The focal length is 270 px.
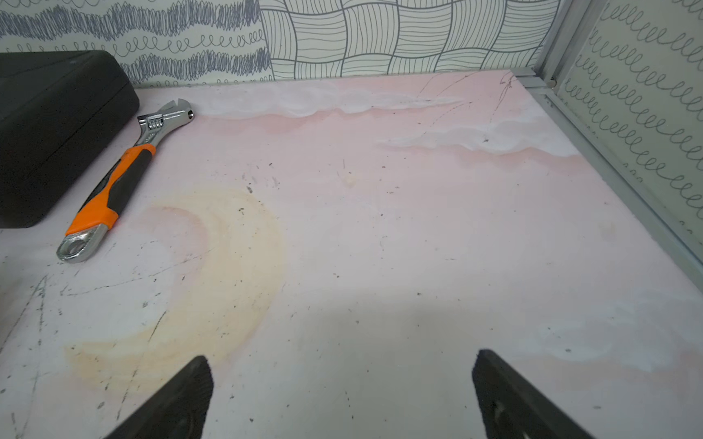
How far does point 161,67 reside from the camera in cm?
37.3

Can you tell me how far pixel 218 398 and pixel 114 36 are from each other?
0.437m

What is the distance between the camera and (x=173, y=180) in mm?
250

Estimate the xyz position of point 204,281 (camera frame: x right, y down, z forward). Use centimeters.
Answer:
(-10.4, 4.0, 18.9)

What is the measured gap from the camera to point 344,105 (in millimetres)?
323

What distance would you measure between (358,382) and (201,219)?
0.549 ft

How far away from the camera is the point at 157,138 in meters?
0.274

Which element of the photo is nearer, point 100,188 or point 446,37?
point 100,188

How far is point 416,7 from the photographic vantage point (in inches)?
13.74

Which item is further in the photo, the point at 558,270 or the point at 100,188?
the point at 100,188

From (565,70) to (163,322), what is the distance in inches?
21.03

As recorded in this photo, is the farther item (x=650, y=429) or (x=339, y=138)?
(x=339, y=138)

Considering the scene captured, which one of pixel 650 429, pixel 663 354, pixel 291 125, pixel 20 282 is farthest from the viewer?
pixel 291 125

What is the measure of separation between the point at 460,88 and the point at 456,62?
0.282 ft

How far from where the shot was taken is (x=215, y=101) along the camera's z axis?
0.332 metres

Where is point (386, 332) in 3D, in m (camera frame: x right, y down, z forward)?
(0.021, 0.064, 0.170)

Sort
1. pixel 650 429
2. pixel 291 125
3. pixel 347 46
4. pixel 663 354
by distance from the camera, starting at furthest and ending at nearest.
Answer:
pixel 347 46 → pixel 291 125 → pixel 663 354 → pixel 650 429

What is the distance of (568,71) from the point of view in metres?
0.388

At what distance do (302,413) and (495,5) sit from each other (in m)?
0.463

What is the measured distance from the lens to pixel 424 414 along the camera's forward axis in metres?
0.146

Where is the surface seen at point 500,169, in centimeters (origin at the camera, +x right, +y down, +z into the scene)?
(13.5, -4.3, 25.6)

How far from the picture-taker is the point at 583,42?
36.6 cm

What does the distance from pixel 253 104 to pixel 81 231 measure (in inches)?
8.19
